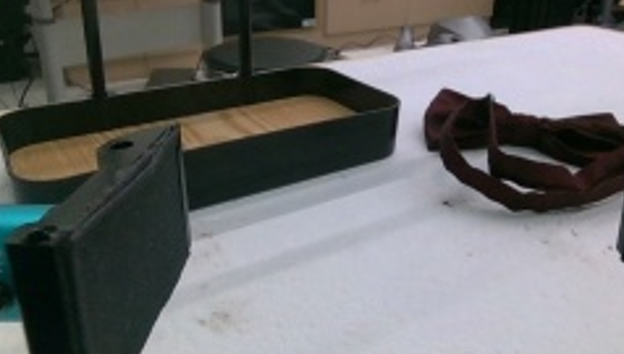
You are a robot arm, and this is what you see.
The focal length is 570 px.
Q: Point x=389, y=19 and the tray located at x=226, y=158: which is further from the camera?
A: point x=389, y=19
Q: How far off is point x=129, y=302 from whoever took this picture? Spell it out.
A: eighty-five millimetres
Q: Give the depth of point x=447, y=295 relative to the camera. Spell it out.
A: two hundred fifteen millimetres
